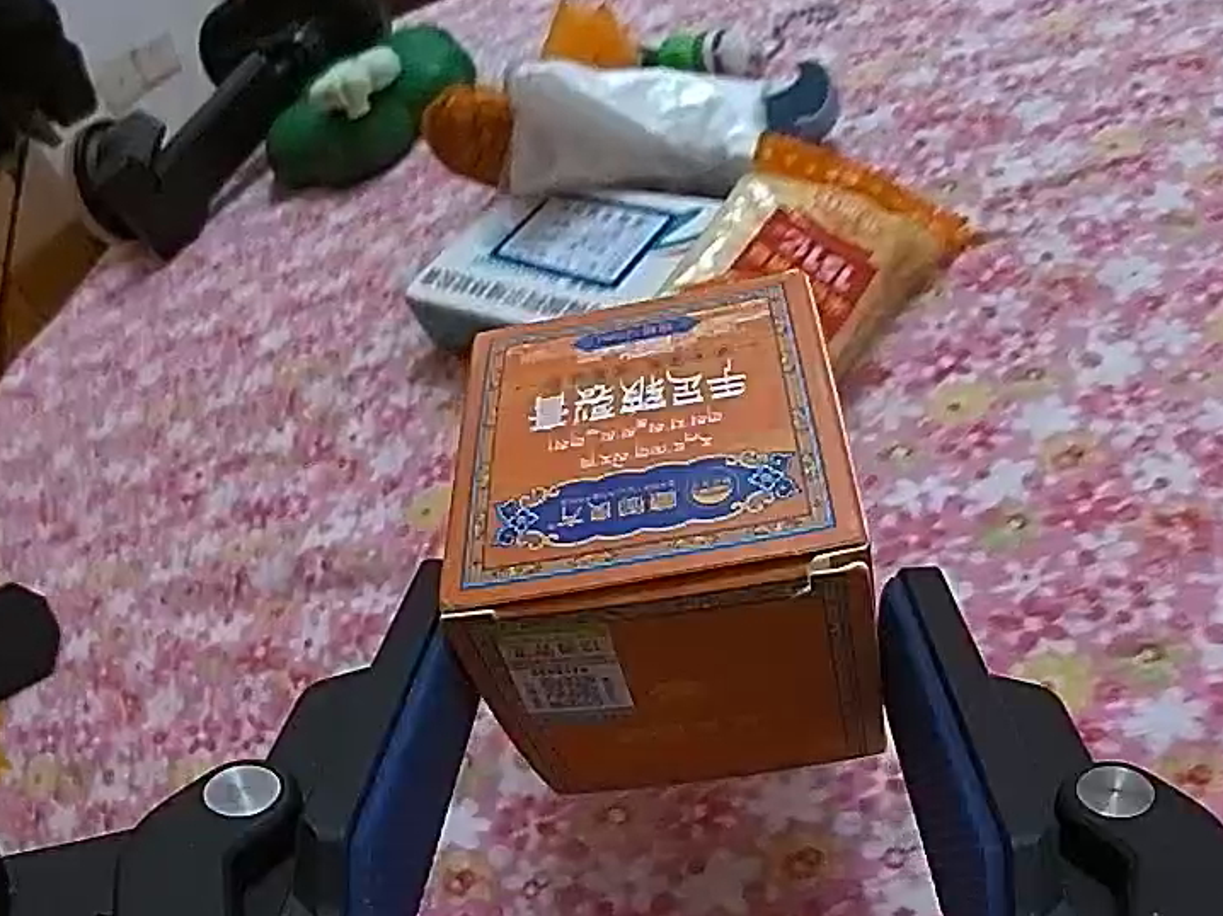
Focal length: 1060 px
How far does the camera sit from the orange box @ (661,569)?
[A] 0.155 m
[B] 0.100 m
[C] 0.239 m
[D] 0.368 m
[B]
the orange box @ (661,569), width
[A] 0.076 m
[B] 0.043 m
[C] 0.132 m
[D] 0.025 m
[B]
